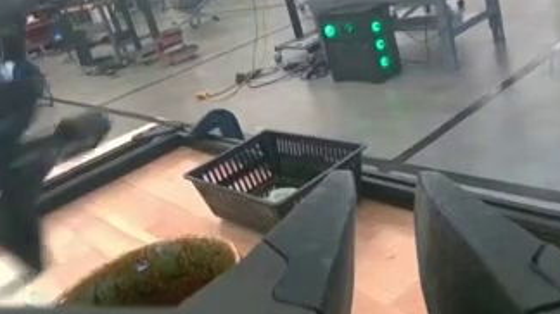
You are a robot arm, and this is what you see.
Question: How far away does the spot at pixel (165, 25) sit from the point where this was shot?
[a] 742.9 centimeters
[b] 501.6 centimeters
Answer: [b] 501.6 centimeters

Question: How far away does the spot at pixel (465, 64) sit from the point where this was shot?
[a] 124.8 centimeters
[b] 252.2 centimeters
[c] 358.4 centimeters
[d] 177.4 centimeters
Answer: [c] 358.4 centimeters

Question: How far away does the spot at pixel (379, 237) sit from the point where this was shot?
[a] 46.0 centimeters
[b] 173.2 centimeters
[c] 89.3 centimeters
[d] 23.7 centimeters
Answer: [a] 46.0 centimeters

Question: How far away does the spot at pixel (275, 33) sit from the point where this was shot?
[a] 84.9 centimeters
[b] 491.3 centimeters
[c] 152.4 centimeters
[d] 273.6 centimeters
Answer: [b] 491.3 centimeters

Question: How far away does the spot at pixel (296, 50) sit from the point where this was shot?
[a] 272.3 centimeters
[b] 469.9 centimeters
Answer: [b] 469.9 centimeters

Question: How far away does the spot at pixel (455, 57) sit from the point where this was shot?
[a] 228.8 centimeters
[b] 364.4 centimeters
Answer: [b] 364.4 centimeters

